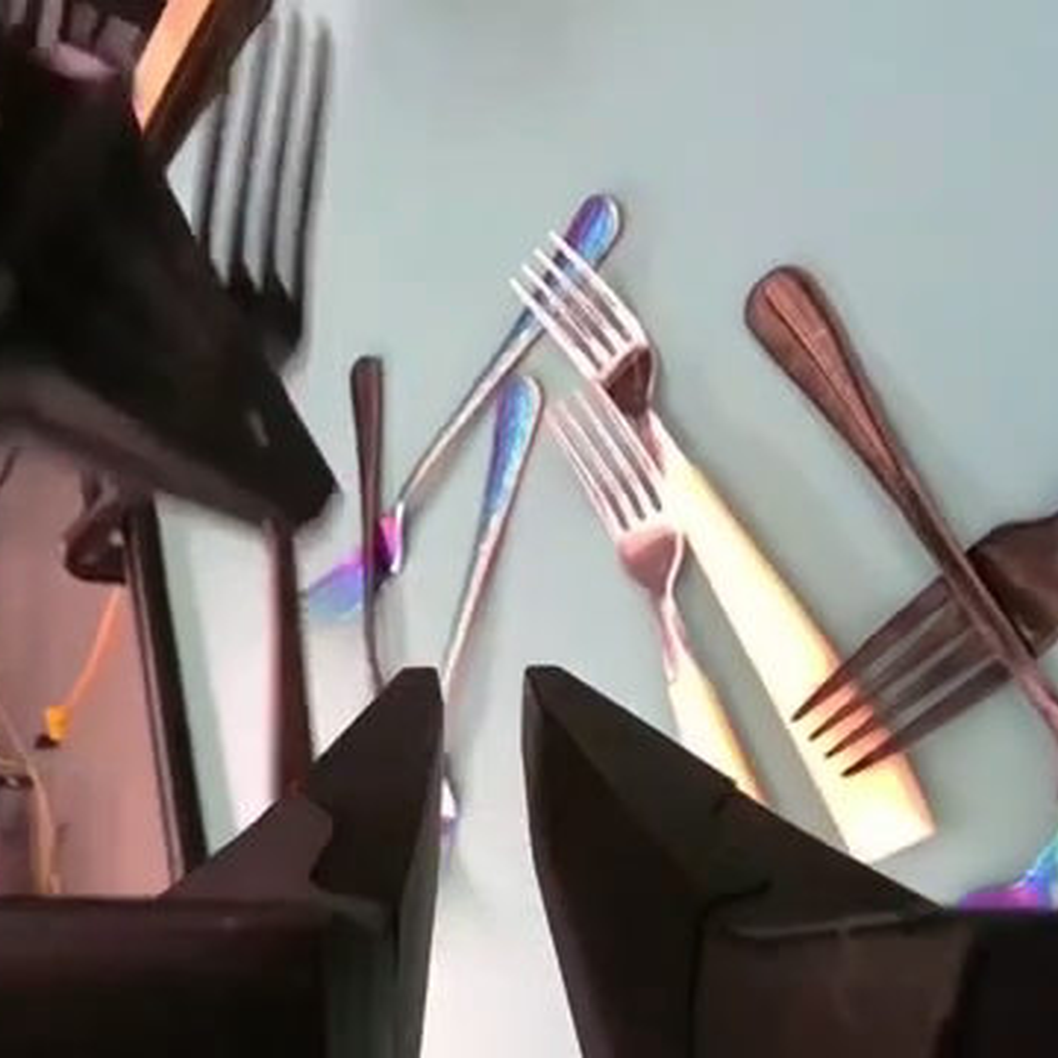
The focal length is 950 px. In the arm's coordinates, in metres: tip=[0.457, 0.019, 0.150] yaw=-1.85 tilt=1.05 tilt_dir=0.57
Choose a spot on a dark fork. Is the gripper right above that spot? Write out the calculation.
Dark fork: pixel (924, 671)
Going straight down, the gripper lands at: (1016, 741)
Offset right in the picture ≈ -0.015 m
Offset up in the picture ≈ 0.016 m
Picture right, in the arm's axes = (cos(yaw), sin(yaw)) = (cos(-1.85), sin(-1.85)) = (-0.276, -0.961)
Picture up, in the arm's axes = (-sin(yaw), cos(yaw)) = (0.961, -0.276)
Move = offset right × picture right + offset up × picture up = -0.015 × (-0.276, -0.961) + 0.016 × (0.961, -0.276) = (0.020, 0.010) m
New position = tip + move = (0.457, 0.019) + (0.020, 0.010) = (0.477, 0.029) m
Length of the move = √(0.020² + 0.010²) = 0.022 m
Lined up (within 0.02 m)? 0.022 ≥ 0.02, so no
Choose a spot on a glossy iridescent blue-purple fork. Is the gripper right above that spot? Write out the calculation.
Glossy iridescent blue-purple fork: pixel (336, 592)
Going straight down, the gripper lands at: (1016, 741)
Offset right in the picture ≈ -0.239 m
Offset up in the picture ≈ 0.071 m
Picture right, in the arm's axes = (cos(yaw), sin(yaw)) = (cos(-1.85), sin(-1.85)) = (-0.276, -0.961)
Picture up, in the arm's axes = (-sin(yaw), cos(yaw)) = (0.961, -0.276)
Move = offset right × picture right + offset up × picture up = -0.239 × (-0.276, -0.961) + 0.071 × (0.961, -0.276) = (0.134, 0.210) m
New position = tip + move = (0.457, 0.019) + (0.134, 0.210) = (0.591, 0.229) m
Length of the move = √(0.134² + 0.210²) = 0.249 m
Lined up (within 0.02 m)? 0.249 ≥ 0.02, so no
